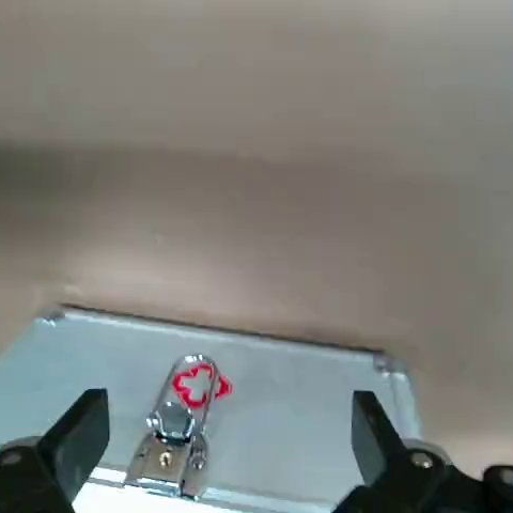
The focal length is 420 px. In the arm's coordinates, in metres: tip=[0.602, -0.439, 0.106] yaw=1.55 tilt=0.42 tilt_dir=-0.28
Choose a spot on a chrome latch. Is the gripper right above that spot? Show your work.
Chrome latch: pixel (171, 456)
Spot straight below the gripper: (263, 256)
Offset right in the image ≈ -0.028 m
Offset up in the image ≈ -0.041 m
Image right, in the arm's axes = (cos(yaw), sin(yaw)) = (cos(1.55), sin(1.55)) = (0.021, 1.000)
Image up, in the arm's axes = (-sin(yaw), cos(yaw)) = (-1.000, 0.021)
Move = offset right · image right + offset up · image up = -0.028 · (0.021, 1.000) + (-0.041) · (-1.000, 0.021) = (0.040, -0.029) m
Target = tip + move = (0.602, -0.439) + (0.040, -0.029) = (0.642, -0.468) m
Length of the move = √(0.040² + (-0.029)²) = 0.049 m
Lined up (within 0.02 m)? 0.049 ≥ 0.02, so no
